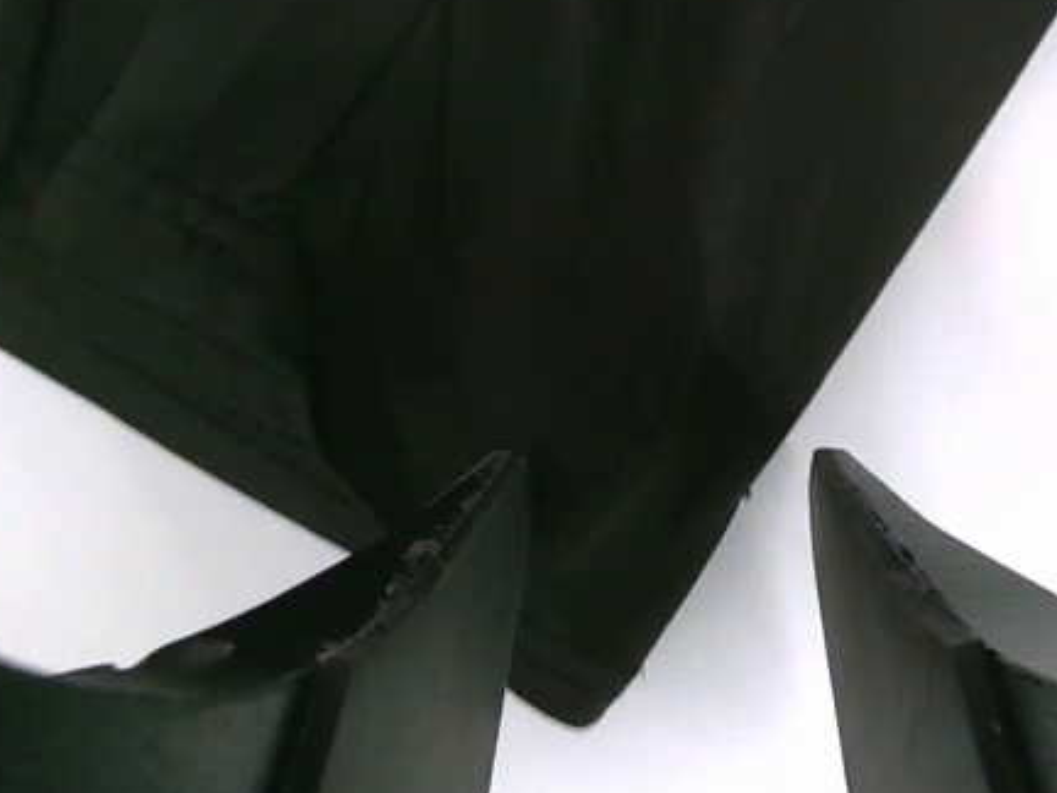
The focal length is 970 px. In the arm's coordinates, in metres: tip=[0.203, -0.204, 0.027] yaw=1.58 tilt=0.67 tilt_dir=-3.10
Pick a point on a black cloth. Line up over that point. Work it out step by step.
Black cloth: pixel (382, 123)
Going straight down, the gripper lands at: (647, 453)
Offset right in the picture ≈ -0.041 m
Offset up in the picture ≈ 0.052 m
Picture right, in the arm's axes = (cos(yaw), sin(yaw)) = (cos(1.58), sin(1.58)) = (-0.009, 1.000)
Picture up, in the arm's axes = (-sin(yaw), cos(yaw)) = (-1.000, -0.009)
Move = offset right · picture right + offset up · picture up = -0.041 · (-0.009, 1.000) + 0.052 · (-1.000, -0.009) = (-0.052, -0.041) m
Target = tip + move = (0.203, -0.204) + (-0.052, -0.041) = (0.151, -0.245) m
Distance to move = √((-0.052)² + (-0.041)²) = 0.066 m
Already lined up (within 0.02 m)? 0.066 ≥ 0.02, so no
